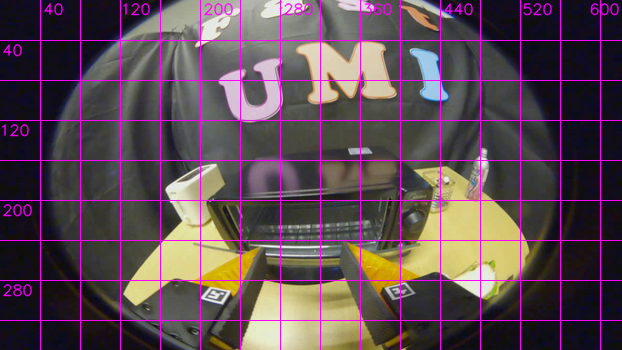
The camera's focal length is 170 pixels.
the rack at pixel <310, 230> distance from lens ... 33.5 cm
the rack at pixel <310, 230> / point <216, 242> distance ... 26.1 cm
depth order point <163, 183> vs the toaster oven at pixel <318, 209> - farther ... point <163, 183>
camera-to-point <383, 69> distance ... 51.6 cm
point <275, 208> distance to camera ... 42.0 cm
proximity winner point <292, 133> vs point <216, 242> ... point <216, 242>
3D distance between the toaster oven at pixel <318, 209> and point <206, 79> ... 82.0 cm
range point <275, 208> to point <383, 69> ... 69.8 cm
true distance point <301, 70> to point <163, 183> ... 88.5 cm
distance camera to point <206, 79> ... 58.3 cm
